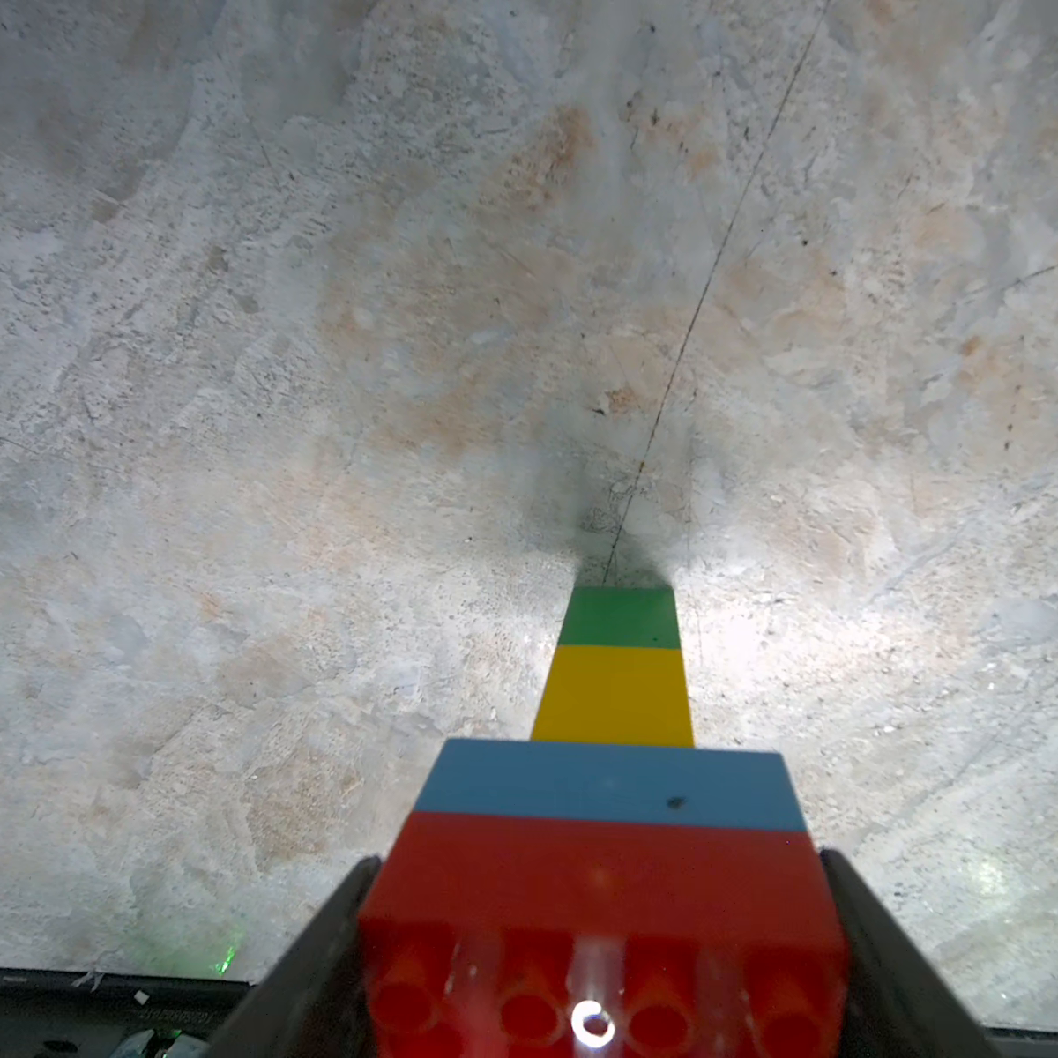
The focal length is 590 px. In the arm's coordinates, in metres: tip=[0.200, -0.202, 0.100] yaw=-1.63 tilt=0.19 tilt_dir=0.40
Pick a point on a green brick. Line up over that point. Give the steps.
Green brick: at (613, 614)
Going straight down, the gripper lands at: (600, 877)
Gap right in the image ~ -0.003 m
Gap up in the image ~ 0.009 m
Image right, in the arm's axes = (cos(yaw), sin(yaw)) = (cos(-1.63), sin(-1.63)) = (-0.059, -0.998)
Image up, in the arm's axes = (-sin(yaw), cos(yaw)) = (0.998, -0.059)
Move = gap right * image right + gap up * image up = -0.003 * (-0.059, -0.998) + 0.009 * (0.998, -0.059) = (0.009, 0.002) m
New position = tip + move = (0.200, -0.202) + (0.009, 0.002) = (0.209, -0.200) m
Length of the move = sqrt(0.009**2 + 0.002**2) = 0.009 m
Lined up before moving (within 0.02 m)? 0.009 < 0.02, so yes
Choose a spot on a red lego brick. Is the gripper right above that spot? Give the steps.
Red lego brick: at (518, 920)
Going straight down, the gripper lands at: (600, 877)
Gap right in the image ~ -0.009 m
Gap up in the image ~ 0.010 m, ignoring height (the point only appears below the landing spot because of the viewpoint)
Image right, in the arm's axes = (cos(yaw), sin(yaw)) = (cos(-1.63), sin(-1.63)) = (-0.059, -0.998)
Image up, in the arm's axes = (-sin(yaw), cos(yaw)) = (0.998, -0.059)
Move = gap right * image right + gap up * image up = -0.009 * (-0.059, -0.998) + 0.010 * (0.998, -0.059) = (0.011, 0.008) m
New position = tip + move = (0.200, -0.202) + (0.011, 0.008) = (0.211, -0.194) m
Length of the move = sqrt(0.011**2 + 0.008**2) = 0.014 m
Lined up (within 0.02 m)? 0.014 < 0.02, so yes
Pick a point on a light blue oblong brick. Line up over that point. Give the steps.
Light blue oblong brick: at (531, 780)
Going straight down, the gripper lands at: (600, 877)
Gap right in the image ~ -0.013 m
Gap up in the image ~ 0.010 m
Image right, in the arm's axes = (cos(yaw), sin(yaw)) = (cos(-1.63), sin(-1.63)) = (-0.059, -0.998)
Image up, in the arm's axes = (-sin(yaw), cos(yaw)) = (0.998, -0.059)
Move = gap right * image right + gap up * image up = -0.013 * (-0.059, -0.998) + 0.010 * (0.998, -0.059) = (0.011, 0.012) m
New position = tip + move = (0.200, -0.202) + (0.011, 0.012) = (0.211, -0.190) m
Length of the move = sqrt(0.011**2 + 0.012**2) = 0.016 m
Lined up before moving (within 0.02 m)? 0.016 < 0.02, so yes
